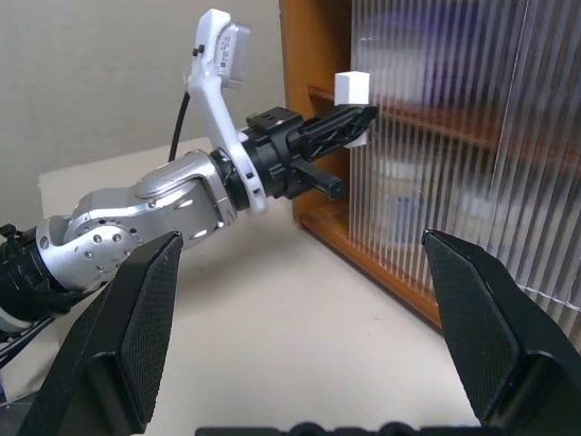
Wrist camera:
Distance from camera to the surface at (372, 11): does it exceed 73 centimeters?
No.

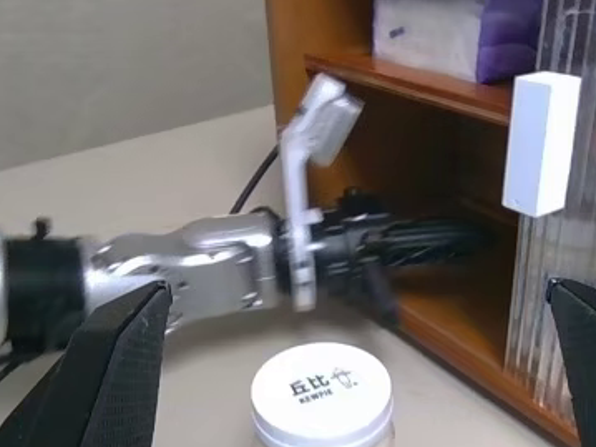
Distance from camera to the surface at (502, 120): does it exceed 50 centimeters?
No.

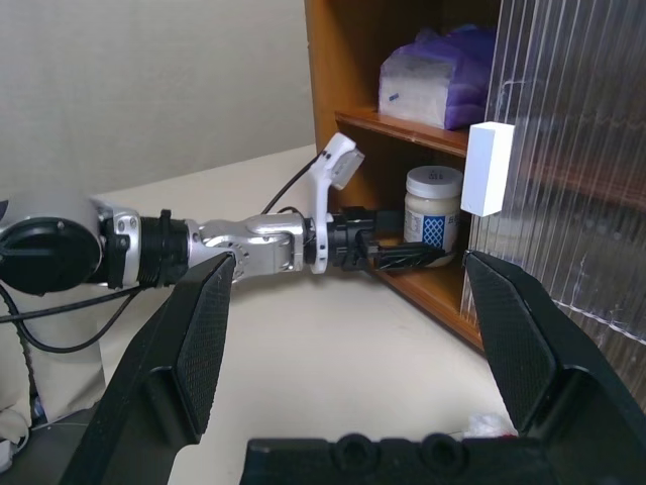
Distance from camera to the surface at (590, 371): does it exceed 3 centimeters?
Yes.

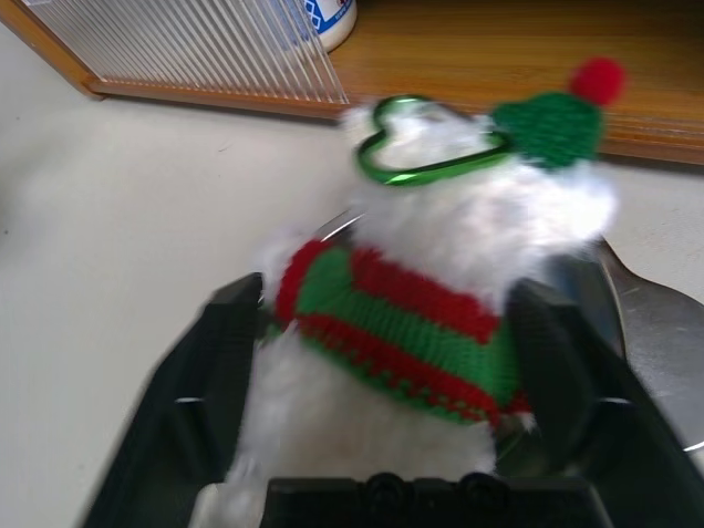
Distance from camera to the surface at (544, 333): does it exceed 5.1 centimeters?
Yes.

